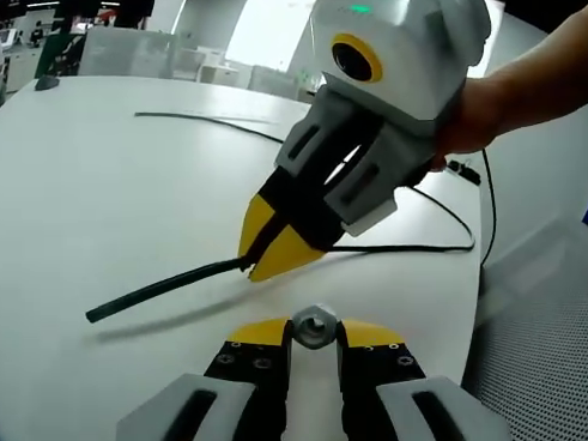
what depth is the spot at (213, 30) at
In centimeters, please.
about 424.8 centimeters
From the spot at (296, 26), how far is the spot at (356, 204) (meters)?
about 4.073 meters
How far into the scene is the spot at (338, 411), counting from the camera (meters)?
about 0.107 meters
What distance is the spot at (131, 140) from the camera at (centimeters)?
about 28.8 centimeters
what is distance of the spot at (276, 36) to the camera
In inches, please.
about 130.1 inches
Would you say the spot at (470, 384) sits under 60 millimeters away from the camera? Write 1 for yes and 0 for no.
0
